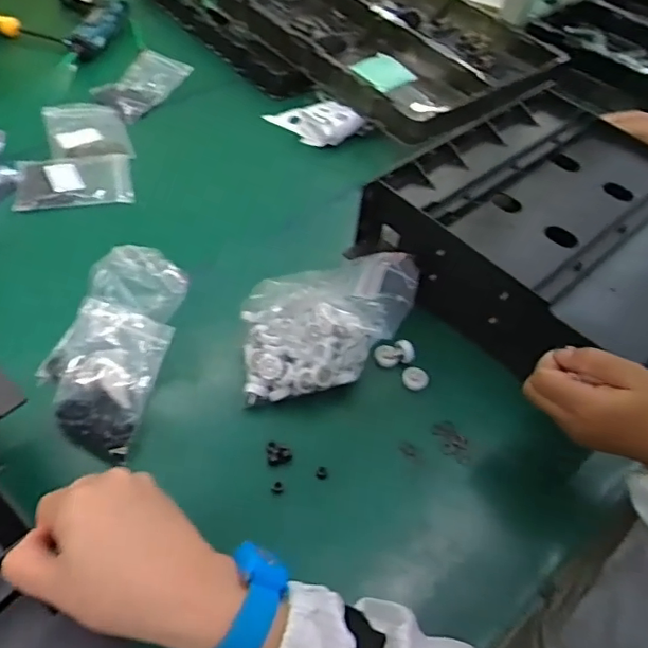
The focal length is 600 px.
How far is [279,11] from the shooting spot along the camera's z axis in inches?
40.00

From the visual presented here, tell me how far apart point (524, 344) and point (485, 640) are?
234 mm

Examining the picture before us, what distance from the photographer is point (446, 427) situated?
54.6 centimetres

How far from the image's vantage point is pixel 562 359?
464 mm

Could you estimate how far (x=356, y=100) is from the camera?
2.764ft

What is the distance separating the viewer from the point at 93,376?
528 mm

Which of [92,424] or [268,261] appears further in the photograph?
[268,261]

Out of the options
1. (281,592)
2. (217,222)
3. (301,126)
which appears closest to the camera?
(281,592)

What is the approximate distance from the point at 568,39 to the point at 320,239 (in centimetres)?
58.8

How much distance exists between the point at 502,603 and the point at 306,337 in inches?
10.80

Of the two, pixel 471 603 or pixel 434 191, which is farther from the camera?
pixel 434 191

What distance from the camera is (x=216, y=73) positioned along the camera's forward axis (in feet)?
3.099

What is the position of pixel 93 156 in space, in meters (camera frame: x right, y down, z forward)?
(-0.304, -0.221, 0.787)

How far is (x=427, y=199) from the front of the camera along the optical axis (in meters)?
0.599

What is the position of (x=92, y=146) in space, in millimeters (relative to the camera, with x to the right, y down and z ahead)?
(-309, -237, 798)

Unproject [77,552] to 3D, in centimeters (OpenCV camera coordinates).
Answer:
(-12.6, 11.6, 30.5)

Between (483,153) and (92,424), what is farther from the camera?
(483,153)

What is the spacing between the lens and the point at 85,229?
0.723 meters

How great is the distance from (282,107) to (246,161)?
130 mm

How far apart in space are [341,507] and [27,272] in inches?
18.23

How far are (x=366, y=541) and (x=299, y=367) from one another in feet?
0.530

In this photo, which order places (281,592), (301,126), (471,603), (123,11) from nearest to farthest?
(281,592)
(471,603)
(301,126)
(123,11)

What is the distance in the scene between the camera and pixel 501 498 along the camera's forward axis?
0.513 m
